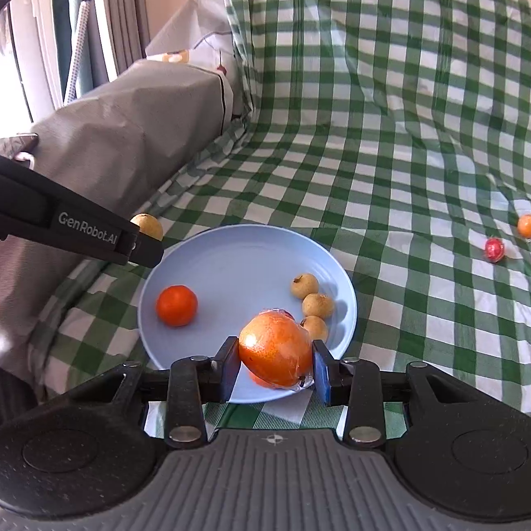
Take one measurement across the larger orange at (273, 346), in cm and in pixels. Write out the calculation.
True size ≈ 3.3 cm
Opposite edges: (249, 322), (304, 377)
Size in pixels = sqrt((304 - 249)^2 + (377 - 322)^2) = 78 px
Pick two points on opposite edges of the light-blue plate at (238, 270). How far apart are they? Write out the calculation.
True size ≈ 19.1 cm
Opposite edges: (140, 300), (352, 287)
Size in pixels = sqrt((352 - 140)^2 + (300 - 287)^2) = 212 px
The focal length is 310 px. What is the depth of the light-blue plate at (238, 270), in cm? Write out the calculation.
Depth = focal length * true size / size in pixels = 310 * 19.1 / 212 = 27.9 cm
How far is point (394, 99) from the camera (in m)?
0.442
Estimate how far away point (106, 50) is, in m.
0.529
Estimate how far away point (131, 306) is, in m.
0.276
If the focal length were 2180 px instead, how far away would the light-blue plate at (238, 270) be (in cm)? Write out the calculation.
Depth = focal length * true size / size in pixels = 2180 * 19.1 / 212 = 196.4 cm
